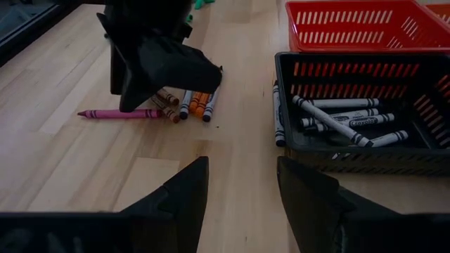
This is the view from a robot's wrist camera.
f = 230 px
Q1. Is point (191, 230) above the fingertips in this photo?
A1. No.

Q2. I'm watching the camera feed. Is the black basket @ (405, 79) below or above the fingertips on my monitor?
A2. The black basket @ (405, 79) appears above the fingertips in the 2D image.

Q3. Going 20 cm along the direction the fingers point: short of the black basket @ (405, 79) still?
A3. No.

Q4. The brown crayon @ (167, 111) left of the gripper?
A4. Yes.

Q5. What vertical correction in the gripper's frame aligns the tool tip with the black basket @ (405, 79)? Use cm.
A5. Move 2.5 cm up.

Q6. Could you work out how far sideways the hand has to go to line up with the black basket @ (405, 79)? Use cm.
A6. Maybe 16.5 cm right.

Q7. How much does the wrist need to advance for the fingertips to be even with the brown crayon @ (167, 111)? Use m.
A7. Around 0.137 m forward.

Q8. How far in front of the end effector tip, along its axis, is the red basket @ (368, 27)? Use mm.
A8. Around 222 mm to go.

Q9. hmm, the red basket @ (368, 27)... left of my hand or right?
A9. Confirmed: right.

